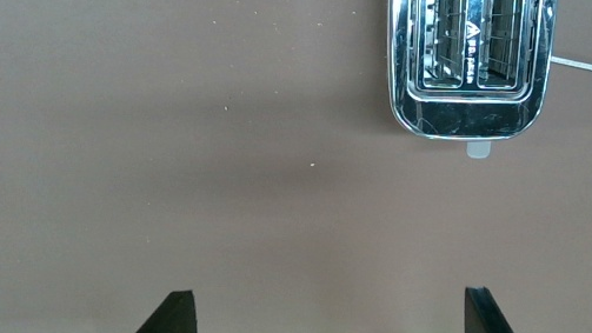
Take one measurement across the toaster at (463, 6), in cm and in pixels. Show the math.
Real span: about 15.1 cm
Edges: (388, 2), (555, 12)
Span in the image = sqrt((555 - 388)^2 + (12 - 2)^2) = 167 px
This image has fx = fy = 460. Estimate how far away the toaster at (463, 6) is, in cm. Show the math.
Depth = focal length * real span / span in the image = 460 * 15.1 / 167 = 41.6 cm
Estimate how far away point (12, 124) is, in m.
0.648
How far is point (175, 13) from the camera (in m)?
0.601
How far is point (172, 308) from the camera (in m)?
0.135
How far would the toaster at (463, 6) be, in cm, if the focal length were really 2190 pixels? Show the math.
Depth = focal length * real span / span in the image = 2190 * 15.1 / 167 = 198.0 cm
